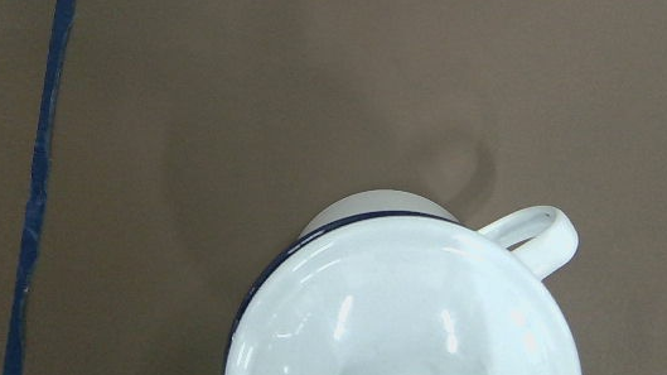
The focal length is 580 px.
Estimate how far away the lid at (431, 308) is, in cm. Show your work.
Real size ~ 9.0 cm
Opposite edges: (246, 308), (557, 308)
Apparent size = 557 - 246 = 311 px
Depth = focal length * real size / apparent size = 580 * 9.0 / 311 = 16.8 cm
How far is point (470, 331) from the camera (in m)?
0.164
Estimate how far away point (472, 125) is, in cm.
29.0
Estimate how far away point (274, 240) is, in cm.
29.0
